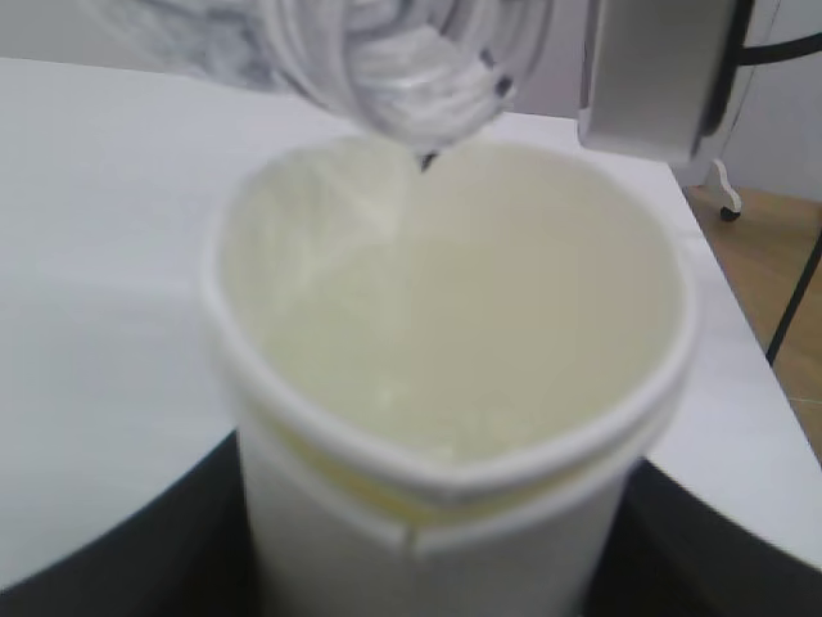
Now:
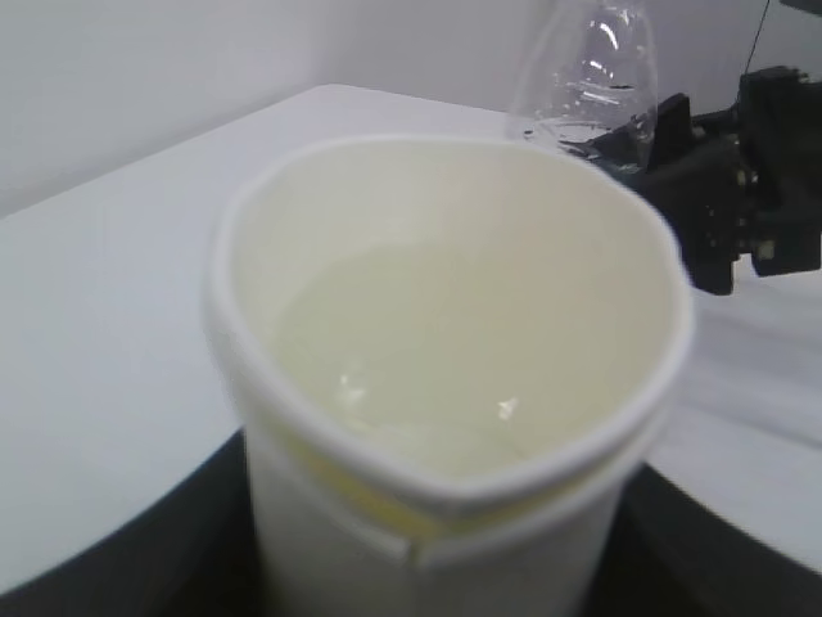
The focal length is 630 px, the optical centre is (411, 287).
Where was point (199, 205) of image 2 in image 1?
out of view
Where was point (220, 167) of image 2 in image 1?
out of view
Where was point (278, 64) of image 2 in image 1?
out of view
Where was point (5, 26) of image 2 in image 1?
out of view
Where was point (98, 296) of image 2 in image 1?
out of view
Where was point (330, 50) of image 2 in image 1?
out of view
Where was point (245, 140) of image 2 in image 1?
out of view
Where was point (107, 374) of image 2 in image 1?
out of view
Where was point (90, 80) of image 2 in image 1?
out of view
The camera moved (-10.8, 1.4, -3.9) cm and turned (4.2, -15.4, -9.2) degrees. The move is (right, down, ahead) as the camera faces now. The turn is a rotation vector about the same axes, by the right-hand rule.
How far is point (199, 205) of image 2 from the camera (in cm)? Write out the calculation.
Match in image 1: out of view, so can't triangulate
Depth ≈ 41.6 cm
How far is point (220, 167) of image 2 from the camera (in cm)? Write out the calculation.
Match in image 1: out of view, so can't triangulate
Depth ≈ 47.1 cm
